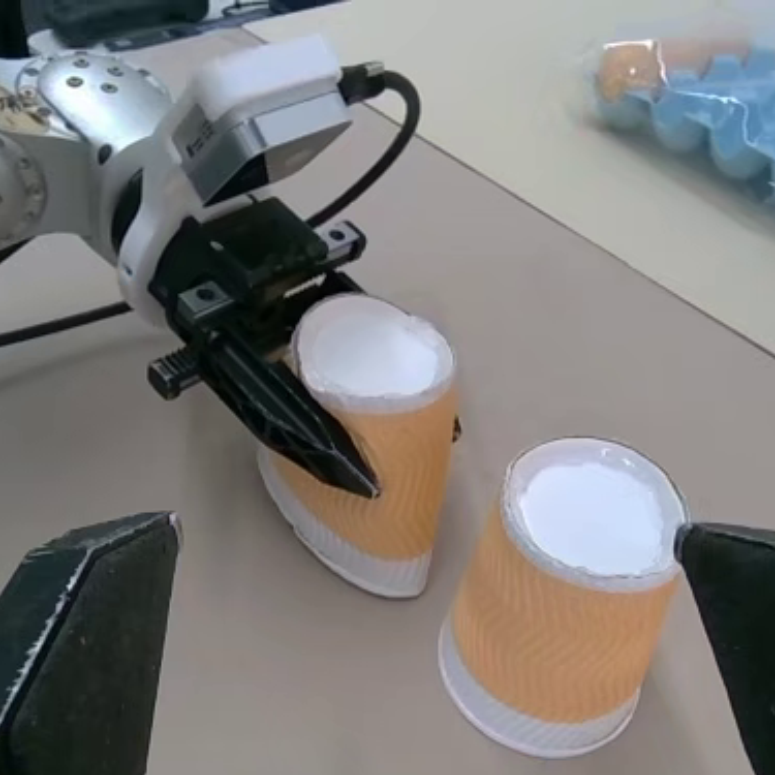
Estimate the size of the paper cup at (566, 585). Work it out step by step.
Real size ≈ 10.0 cm
Edge pixels: (512, 747), (615, 442)
Size in pixels = √((615 - 512)² + (747 - 442)²) = 322 px
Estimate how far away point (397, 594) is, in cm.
28.9
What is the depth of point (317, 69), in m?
0.235
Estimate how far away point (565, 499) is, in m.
0.220
